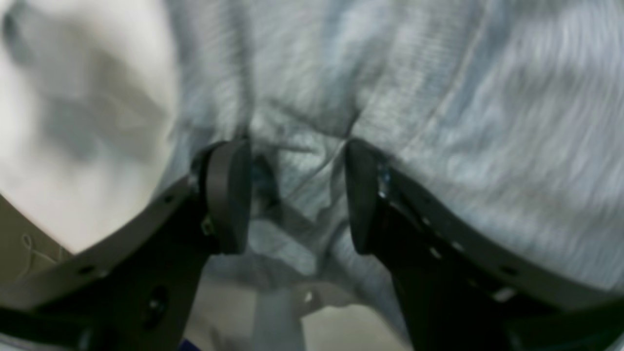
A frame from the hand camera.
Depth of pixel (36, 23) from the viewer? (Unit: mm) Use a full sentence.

Pixel (36, 23) has a depth from the camera of 118 millimetres.

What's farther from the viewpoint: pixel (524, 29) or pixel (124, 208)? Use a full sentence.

From the camera's viewpoint, the farther of pixel (524, 29) and pixel (124, 208) is pixel (124, 208).

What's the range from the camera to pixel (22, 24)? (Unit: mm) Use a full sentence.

Relative to the camera, pixel (22, 24) sits at a depth of 118 millimetres.

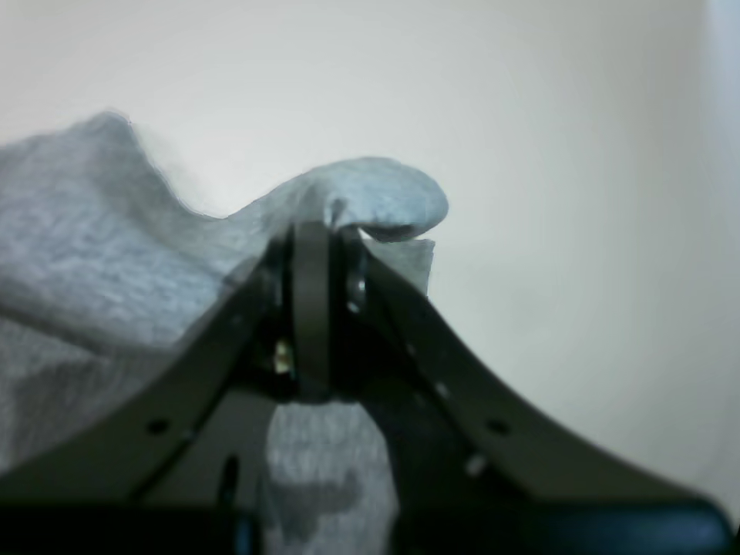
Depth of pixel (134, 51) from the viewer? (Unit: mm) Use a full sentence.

Pixel (134, 51) has a depth from the camera of 176 millimetres.

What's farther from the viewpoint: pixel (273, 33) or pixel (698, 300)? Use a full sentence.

From the camera's viewpoint, the farther of pixel (273, 33) and pixel (698, 300) is pixel (698, 300).

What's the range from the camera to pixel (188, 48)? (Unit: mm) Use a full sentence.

Relative to the camera, pixel (188, 48) sits at a depth of 186 millimetres.

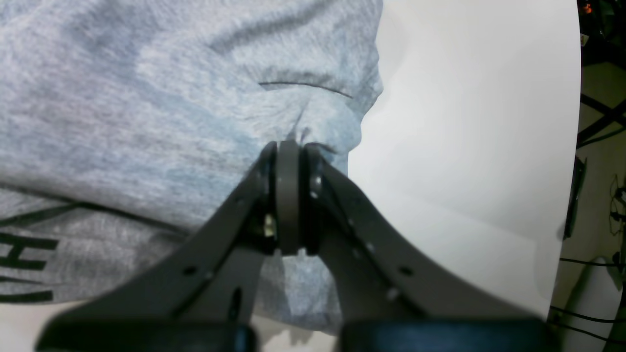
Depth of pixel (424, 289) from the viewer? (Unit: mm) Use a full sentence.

Pixel (424, 289) has a depth from the camera of 51 millimetres.

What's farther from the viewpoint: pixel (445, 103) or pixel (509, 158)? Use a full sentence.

From the camera's viewpoint, the farther of pixel (445, 103) and pixel (509, 158) is pixel (509, 158).

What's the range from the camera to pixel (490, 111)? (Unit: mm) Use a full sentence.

Relative to the camera, pixel (490, 111) sits at a depth of 265 millimetres.

